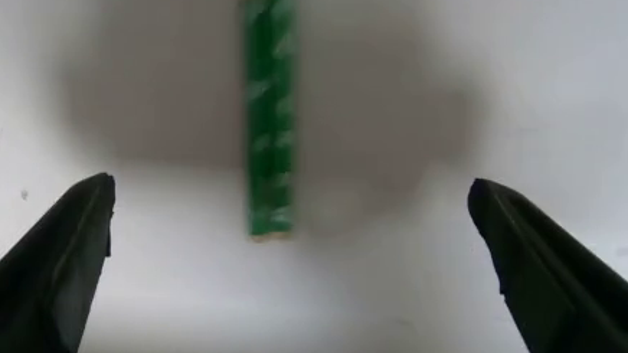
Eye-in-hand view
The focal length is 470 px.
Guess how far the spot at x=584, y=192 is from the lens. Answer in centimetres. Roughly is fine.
I'd estimate 17 cm.

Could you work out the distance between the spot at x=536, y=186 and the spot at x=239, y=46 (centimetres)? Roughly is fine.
About 11 cm, straight-line.

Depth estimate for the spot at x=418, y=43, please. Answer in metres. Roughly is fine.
That's 0.15 m.

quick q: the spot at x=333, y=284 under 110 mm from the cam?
No.

